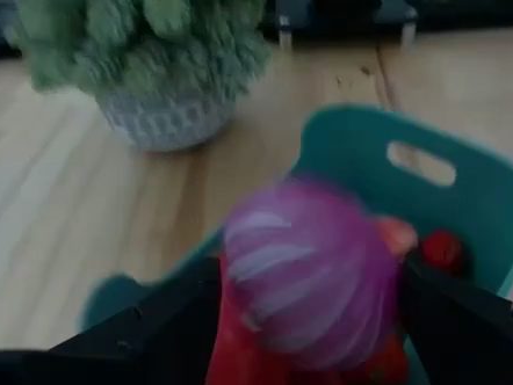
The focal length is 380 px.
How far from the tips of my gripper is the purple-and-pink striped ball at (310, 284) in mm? approximately 15 mm
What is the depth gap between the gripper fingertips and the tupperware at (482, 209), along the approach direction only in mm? approximately 50 mm
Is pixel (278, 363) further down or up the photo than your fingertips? down
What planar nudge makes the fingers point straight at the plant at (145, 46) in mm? left 72 mm, up 69 mm
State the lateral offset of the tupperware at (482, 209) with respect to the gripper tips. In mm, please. right 75 mm
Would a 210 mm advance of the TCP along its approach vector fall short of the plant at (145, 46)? nope
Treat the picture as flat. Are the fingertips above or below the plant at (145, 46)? below
